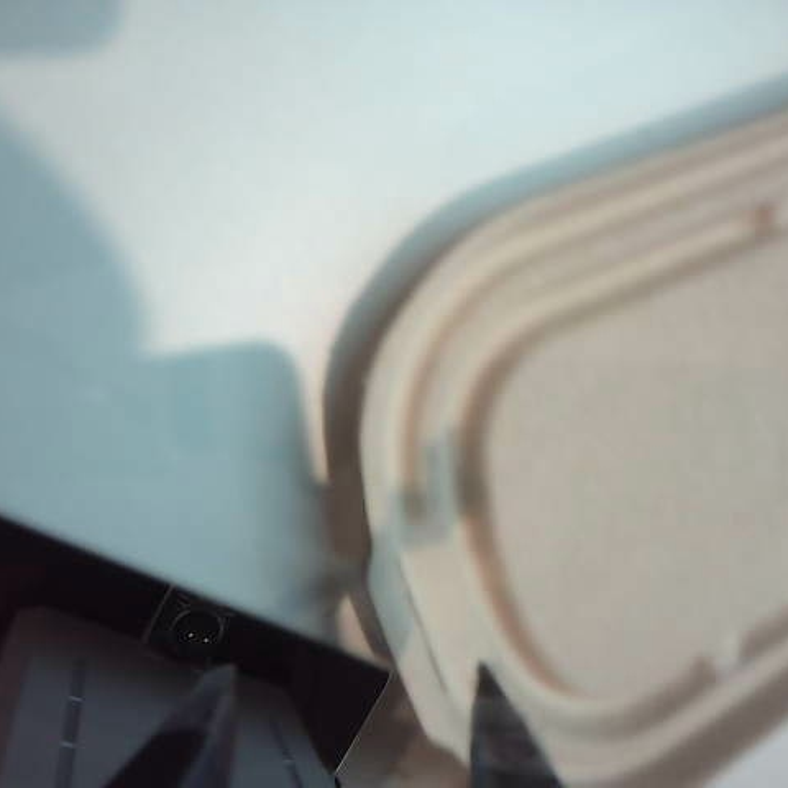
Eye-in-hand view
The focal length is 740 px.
Would the gripper still be short of the lid near [677, 476] after advancing 6 inches in the direction it points? Reply YES or NO.
NO
For alignment with the lid near [677, 476], would you move the gripper left or right?
right
